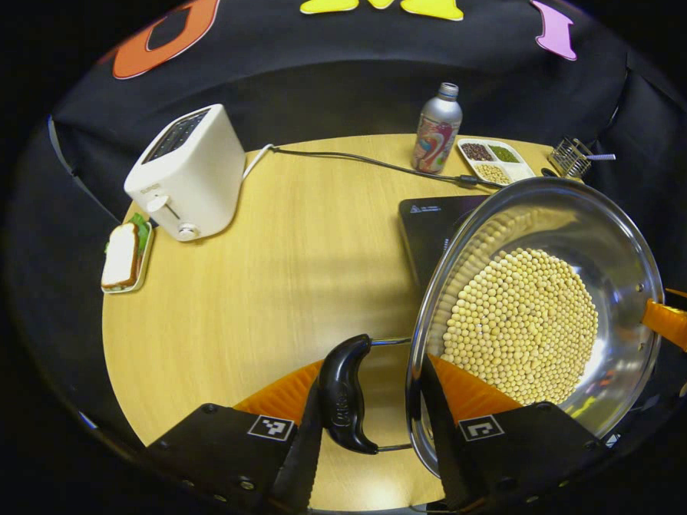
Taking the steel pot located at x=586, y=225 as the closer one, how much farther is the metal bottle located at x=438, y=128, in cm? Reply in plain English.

Just about 7.3 cm.

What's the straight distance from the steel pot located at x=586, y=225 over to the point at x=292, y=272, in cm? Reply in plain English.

Estimated: 27.0 cm.

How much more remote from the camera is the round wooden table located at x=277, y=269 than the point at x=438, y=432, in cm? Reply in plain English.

The round wooden table located at x=277, y=269 sits 14.8 cm further back.

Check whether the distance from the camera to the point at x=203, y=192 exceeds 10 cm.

Yes

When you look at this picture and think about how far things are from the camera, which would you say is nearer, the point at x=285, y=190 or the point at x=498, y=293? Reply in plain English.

The point at x=498, y=293.

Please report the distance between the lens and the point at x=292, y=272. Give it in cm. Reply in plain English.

About 21.7 cm.

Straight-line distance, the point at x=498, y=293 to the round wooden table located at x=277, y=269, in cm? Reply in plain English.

~19.0 cm

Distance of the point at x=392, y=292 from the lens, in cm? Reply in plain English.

Estimated at 20.4 cm.

